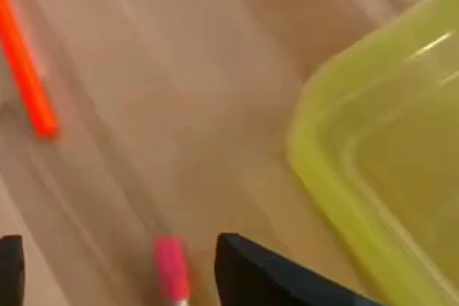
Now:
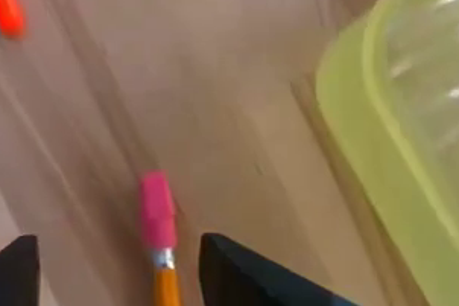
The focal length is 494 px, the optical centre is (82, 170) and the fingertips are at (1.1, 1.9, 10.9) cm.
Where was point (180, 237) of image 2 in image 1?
[194, 289]
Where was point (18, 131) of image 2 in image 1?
[59, 212]
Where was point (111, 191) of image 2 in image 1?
[136, 257]
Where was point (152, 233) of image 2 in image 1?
[169, 288]
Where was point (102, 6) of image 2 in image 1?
[117, 110]
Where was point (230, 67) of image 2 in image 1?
[224, 146]
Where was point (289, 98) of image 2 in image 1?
[276, 166]
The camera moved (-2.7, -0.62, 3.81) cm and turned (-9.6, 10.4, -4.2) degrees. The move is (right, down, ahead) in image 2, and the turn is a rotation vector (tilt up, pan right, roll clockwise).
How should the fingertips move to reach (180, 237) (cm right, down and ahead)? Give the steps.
Match in image 1: (194, 289)
Lens distortion: small
Without the rotation = (194, 289) rotated by (9.6, -10.4, 4.2) degrees = (95, 206)
Parallax in x = 95 - 180 = -85 px
Pixels from centre = 95 - 82 = 13 px
Depth = (focal length · move right - pixels from centre · move ahead) / parallax = (494 · (-2.7) - 13 · 3.81) / (-85) = (-1333.8 - 49.53) / (-85) = -1383.33 / (-85) = 16.3 cm
Right of the camera = (x - centre x) · depth / focal length = (180 - 82) · 16.3 / 494 = 3.2 cm
Down from the camera = (y - centre y) · depth / focal length = (237 - 170) · 16.3 / 494 = 2.2 cm
From the fingertips = (right, down, depth) - fingertips = (3.2, 2.2, 16.3) - (1.1, 1.9, 10.9) = (2.1, 0.3, 5.4) cm
Between the fingers? no
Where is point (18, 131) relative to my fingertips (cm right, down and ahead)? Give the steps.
Match in image 1: (59, 212)
Lens distortion: small
Without the rotation = (59, 212) rotated by (9.6, -10.4, 4.2) degrees = (-33, 124)
Parallax in x = -33 - 18 = -51 px
Pixels from centre = -33 - 82 = -115 px
Depth = (focal length · move right - pixels from centre · move ahead) / parallax = (494 · (-2.7) - (-115) · 3.81) / (-51) = (-1333.8 - (-438.15)) / (-51) = -895.65 / (-51) = 17.6 cm
Right of the camera = (x - centre x) · depth / focal length = (18 - 82) · 17.6 / 494 = -2.3 cm
Down from the camera = (y - centre y) · depth / focal length = (131 - 170) · 17.6 / 494 = -1.4 cm
From the fingertips = (right, down, depth) - fingertips = (-2.3, -1.4, 17.6) - (1.1, 1.9, 10.9) = (-3.4, -3.3, 6.7) cm
Between the fingers? no
